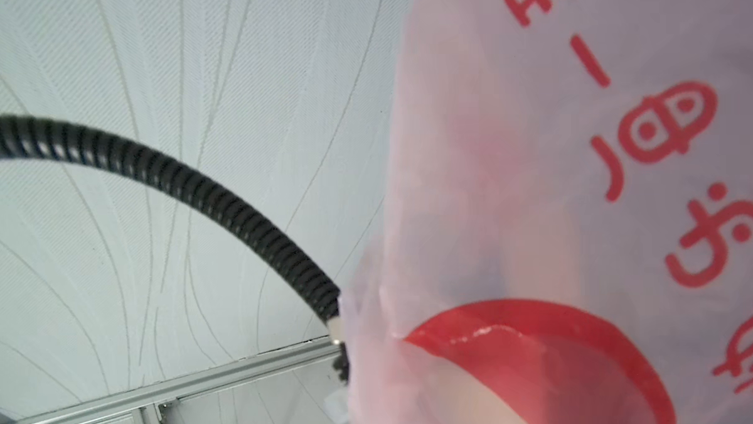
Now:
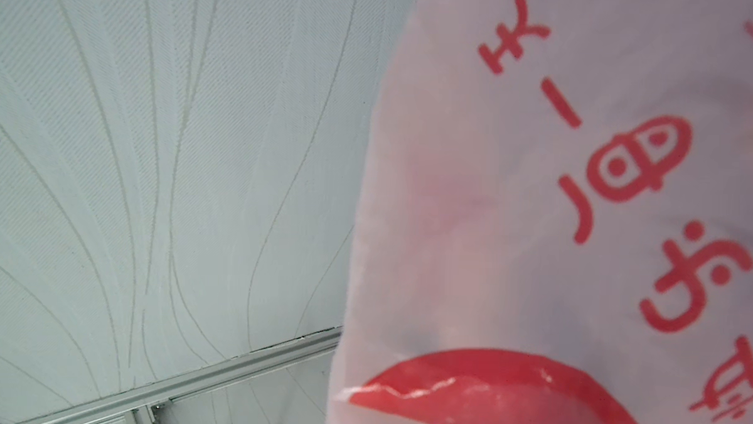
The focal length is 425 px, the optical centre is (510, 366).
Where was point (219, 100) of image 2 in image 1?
[243, 105]
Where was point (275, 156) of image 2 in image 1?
[292, 161]
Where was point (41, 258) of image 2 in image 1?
[63, 253]
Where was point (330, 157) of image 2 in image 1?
[345, 163]
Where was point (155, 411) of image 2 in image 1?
[162, 409]
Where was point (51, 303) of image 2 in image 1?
[69, 298]
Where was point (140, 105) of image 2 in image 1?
[168, 107]
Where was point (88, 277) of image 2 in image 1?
[106, 273]
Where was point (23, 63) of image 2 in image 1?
[62, 64]
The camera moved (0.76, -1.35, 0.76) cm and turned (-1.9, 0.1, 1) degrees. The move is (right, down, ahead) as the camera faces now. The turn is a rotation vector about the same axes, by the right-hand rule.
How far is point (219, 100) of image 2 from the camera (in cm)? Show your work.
Same point in image 1: (243, 105)
Lens distortion: small, but non-square pixels can throw off triangulation
Depth by eye ~ 39.6 cm
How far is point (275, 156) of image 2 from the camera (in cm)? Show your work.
Same point in image 1: (292, 161)
Lens distortion: small, but non-square pixels can throw off triangulation
Depth by eye ~ 47.7 cm
